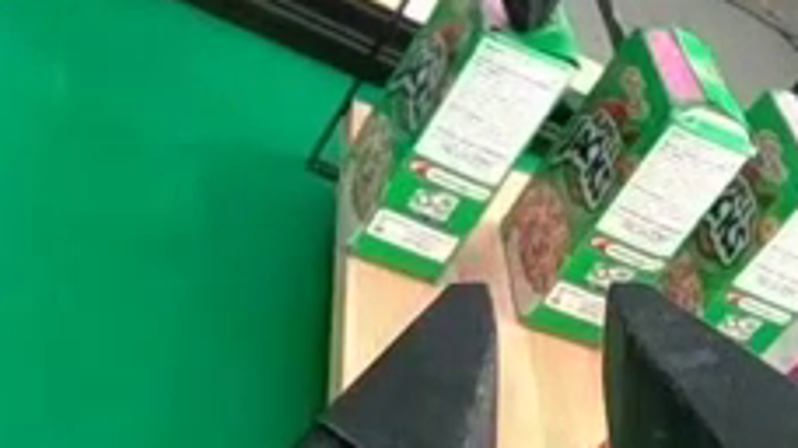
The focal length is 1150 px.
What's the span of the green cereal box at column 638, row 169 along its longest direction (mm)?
approximately 133 millimetres
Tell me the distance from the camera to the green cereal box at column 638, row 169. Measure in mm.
approximately 446 millimetres
